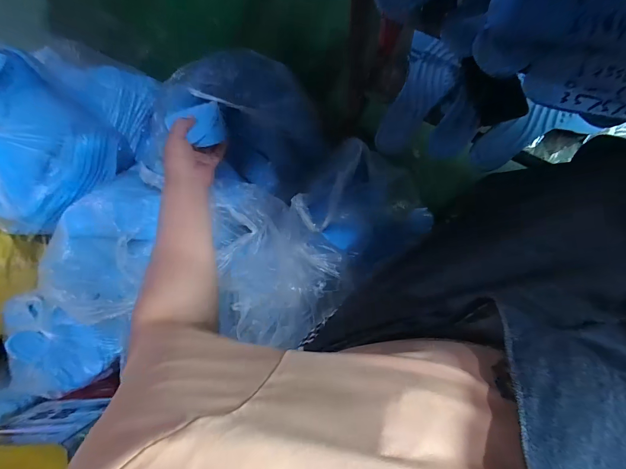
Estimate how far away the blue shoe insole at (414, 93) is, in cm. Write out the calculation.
Opposite edges: (438, 39), (395, 154)
Real span ~ 22.6 cm
Apparent span = sqrt((438 - 395)**2 + (154 - 39)**2) = 123 px
Focal length ~ 300 px
Depth = focal length * real span / apparent span = 300 * 22.6 / 123 = 55.1 cm
